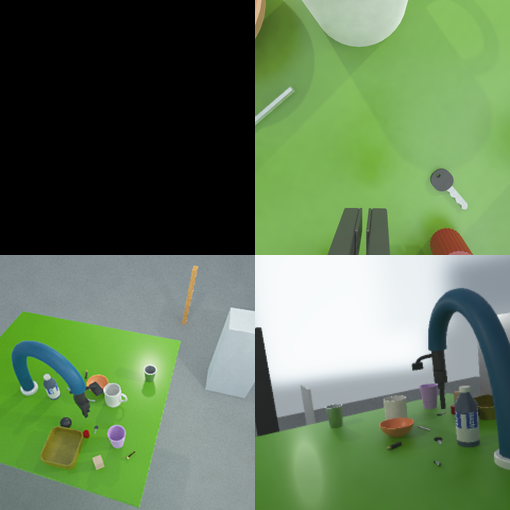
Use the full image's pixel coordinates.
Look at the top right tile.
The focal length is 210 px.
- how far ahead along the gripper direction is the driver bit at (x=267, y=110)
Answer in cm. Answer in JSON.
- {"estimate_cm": 3.8}
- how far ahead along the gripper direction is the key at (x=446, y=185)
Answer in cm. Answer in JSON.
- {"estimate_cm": 4.3}
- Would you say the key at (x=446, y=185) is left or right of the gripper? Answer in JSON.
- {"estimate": "right"}
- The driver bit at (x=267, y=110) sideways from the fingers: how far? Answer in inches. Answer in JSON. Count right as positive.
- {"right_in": -3.5}
